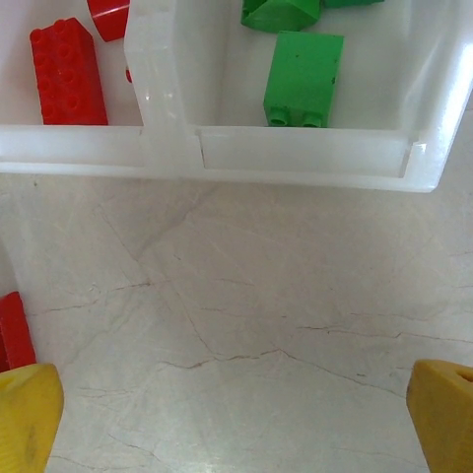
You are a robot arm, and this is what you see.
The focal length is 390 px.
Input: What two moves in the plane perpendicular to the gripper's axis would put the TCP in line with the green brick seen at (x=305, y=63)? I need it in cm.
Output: right by 3.5 cm; up by 6.6 cm
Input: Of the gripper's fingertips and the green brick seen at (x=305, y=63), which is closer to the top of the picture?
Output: the green brick seen at (x=305, y=63)
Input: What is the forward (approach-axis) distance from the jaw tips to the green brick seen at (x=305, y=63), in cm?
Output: 13.1 cm
